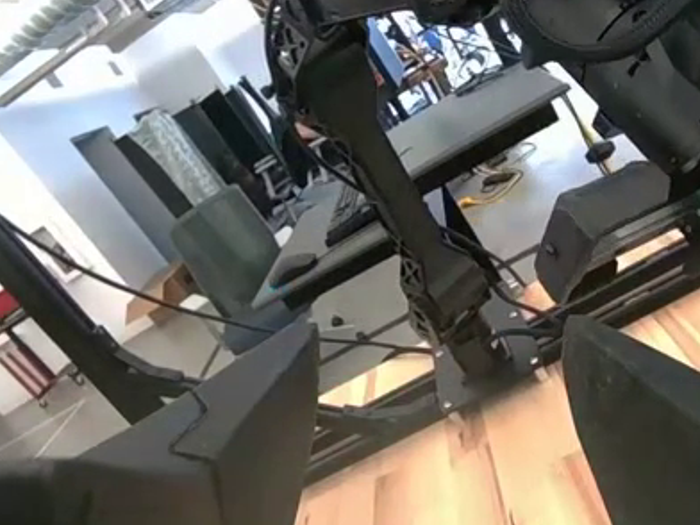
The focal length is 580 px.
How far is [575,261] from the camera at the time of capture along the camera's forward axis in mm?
177

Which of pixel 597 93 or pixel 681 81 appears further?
pixel 597 93

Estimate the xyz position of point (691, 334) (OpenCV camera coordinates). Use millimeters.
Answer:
(329, 70, 535)

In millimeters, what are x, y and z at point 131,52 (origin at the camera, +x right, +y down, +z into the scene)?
(-1903, -1837, 5148)

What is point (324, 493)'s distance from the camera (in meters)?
0.681

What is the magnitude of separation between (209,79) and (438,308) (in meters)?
5.154

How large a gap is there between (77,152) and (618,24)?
5.763m

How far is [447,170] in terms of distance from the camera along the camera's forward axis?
3.538 ft

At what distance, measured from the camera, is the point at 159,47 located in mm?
5154

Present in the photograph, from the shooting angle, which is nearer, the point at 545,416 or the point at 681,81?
the point at 681,81

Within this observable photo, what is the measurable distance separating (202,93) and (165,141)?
624 mm

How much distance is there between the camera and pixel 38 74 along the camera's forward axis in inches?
193.53

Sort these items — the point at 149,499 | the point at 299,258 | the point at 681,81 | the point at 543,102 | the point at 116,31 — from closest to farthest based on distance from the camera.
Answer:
the point at 149,499 < the point at 681,81 < the point at 543,102 < the point at 299,258 < the point at 116,31

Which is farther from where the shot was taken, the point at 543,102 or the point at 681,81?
the point at 543,102

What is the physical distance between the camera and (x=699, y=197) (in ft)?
0.618

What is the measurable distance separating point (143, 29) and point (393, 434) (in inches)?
206.83

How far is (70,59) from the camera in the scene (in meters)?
5.023

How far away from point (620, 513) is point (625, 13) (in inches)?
7.64

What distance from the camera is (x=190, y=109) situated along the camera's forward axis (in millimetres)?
5131

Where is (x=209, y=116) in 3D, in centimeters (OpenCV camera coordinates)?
(-122.9, -128.8, 518.7)

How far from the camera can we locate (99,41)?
5034mm

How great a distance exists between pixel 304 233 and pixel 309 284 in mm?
360

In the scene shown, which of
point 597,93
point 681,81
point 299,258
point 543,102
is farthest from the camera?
point 299,258
